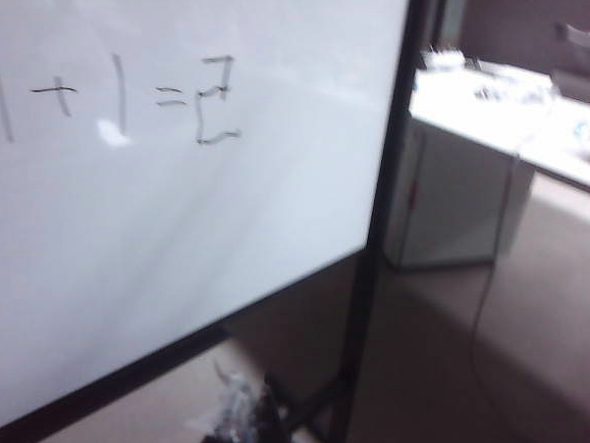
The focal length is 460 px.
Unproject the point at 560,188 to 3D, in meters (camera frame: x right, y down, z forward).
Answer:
(1.552, -0.194, 2.706)

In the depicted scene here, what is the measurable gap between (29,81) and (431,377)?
1.408 m

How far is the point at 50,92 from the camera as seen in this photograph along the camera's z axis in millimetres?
375

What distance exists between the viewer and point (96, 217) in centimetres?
44.8

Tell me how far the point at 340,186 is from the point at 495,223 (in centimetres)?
142.3

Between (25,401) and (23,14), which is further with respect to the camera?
(25,401)

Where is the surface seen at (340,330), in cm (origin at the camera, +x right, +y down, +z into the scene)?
(15.8, 37.4, 159.4)

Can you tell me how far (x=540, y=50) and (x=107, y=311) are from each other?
1658mm

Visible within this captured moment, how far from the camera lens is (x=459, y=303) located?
1775 mm

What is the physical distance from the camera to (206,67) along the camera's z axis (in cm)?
46.0

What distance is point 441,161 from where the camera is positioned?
1661 mm

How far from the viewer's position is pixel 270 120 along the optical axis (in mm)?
547

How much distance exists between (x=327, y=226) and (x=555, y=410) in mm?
1131

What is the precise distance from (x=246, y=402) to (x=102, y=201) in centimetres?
39.9

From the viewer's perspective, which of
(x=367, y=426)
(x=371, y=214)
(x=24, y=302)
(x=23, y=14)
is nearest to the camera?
(x=23, y=14)

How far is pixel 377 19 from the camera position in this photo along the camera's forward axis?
59.9cm

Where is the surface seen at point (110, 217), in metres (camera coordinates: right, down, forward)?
(-0.182, -0.004, 0.459)

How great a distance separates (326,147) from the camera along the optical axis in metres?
0.639

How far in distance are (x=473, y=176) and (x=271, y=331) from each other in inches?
36.88

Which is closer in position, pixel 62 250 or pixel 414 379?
pixel 62 250

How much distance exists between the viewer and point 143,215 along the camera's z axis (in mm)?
483

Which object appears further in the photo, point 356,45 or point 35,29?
point 356,45

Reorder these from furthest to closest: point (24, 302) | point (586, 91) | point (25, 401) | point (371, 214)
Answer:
point (586, 91) → point (371, 214) → point (25, 401) → point (24, 302)
